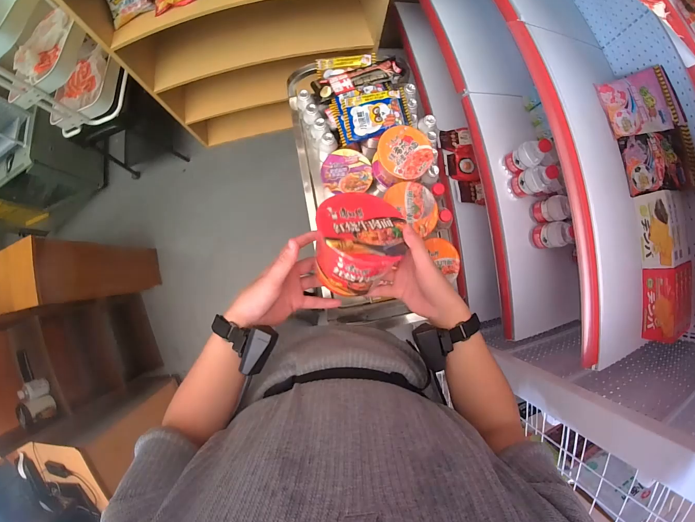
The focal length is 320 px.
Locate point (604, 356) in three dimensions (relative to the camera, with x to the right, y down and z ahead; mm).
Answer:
(475, 173, 425)

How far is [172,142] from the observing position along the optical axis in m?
1.427

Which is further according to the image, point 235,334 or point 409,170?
point 409,170

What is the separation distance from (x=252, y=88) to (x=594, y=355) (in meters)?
1.613

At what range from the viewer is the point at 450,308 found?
1.437 ft

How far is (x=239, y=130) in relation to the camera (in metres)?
1.526

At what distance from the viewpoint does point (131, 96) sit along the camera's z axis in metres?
0.947

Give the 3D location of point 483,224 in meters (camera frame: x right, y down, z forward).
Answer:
(0.474, -0.126, 1.040)

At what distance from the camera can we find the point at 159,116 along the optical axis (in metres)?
1.313

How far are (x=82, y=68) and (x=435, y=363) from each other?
4.399 feet

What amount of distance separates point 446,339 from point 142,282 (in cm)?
145.6

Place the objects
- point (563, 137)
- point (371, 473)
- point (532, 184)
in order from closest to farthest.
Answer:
point (371, 473) → point (563, 137) → point (532, 184)

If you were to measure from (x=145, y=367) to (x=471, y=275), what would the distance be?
60.46 inches

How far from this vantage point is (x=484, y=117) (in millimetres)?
766

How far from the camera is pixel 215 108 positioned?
49.99 inches

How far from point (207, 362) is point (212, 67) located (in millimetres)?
1222

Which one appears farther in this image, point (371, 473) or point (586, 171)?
point (586, 171)

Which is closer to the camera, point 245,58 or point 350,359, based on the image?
point 350,359

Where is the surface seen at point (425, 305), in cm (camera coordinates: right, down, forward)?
(11.5, 6.6, 46.0)

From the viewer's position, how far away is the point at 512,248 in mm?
743

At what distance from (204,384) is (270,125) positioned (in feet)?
4.803

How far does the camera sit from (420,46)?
1044mm

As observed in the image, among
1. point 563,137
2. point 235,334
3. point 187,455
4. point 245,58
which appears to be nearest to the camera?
point 187,455
